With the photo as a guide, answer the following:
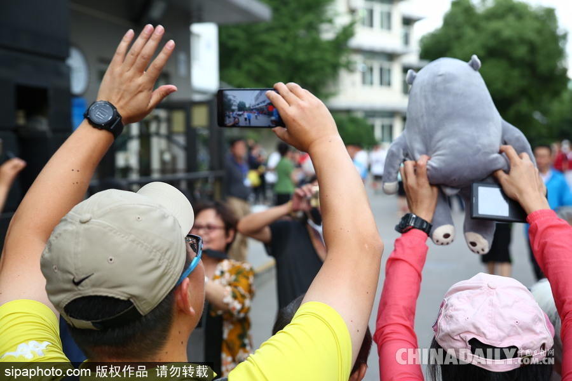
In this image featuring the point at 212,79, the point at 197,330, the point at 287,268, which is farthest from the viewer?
the point at 212,79

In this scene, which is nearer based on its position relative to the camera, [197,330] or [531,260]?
[197,330]

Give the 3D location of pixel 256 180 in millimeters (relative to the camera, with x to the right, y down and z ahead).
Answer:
(-825, -275, 15109)

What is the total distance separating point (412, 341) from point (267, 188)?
17681 millimetres

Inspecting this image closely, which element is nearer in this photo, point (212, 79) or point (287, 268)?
point (287, 268)

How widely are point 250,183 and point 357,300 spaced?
13504 millimetres

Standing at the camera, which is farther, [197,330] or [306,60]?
[306,60]

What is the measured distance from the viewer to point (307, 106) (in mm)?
1497

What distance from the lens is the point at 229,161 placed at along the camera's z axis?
9.51 m

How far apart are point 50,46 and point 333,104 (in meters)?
31.4

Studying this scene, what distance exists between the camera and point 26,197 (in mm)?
1666

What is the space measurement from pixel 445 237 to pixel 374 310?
4.49 meters

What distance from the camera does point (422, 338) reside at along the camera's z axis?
17.1 feet

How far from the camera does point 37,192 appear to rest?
64.9 inches

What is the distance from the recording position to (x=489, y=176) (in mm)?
1972

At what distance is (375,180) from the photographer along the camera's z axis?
19547mm

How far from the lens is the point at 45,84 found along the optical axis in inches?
203

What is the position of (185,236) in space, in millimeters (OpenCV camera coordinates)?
(-254, 116, 1364)

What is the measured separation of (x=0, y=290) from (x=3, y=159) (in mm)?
3535

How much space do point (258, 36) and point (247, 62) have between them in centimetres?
155

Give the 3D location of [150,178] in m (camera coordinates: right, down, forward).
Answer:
(-1.79, -0.16, 7.16)

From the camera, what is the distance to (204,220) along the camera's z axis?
3500 mm

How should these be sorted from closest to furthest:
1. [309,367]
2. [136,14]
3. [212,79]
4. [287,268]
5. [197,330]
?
[309,367]
[197,330]
[287,268]
[136,14]
[212,79]
